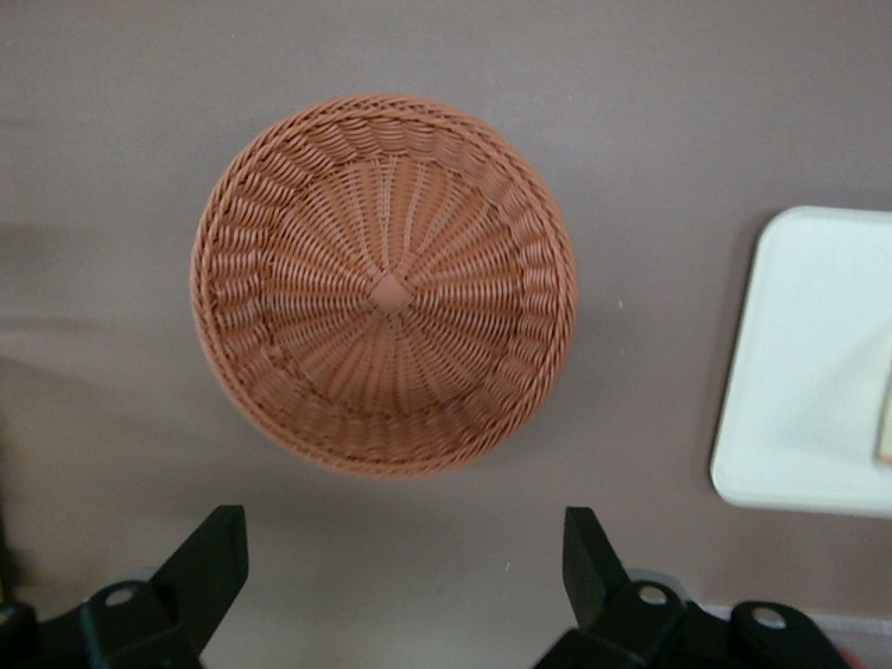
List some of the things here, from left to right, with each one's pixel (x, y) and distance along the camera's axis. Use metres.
1. brown wicker basket: [382, 285], 0.447 m
2. white plastic tray: [800, 425], 0.484 m

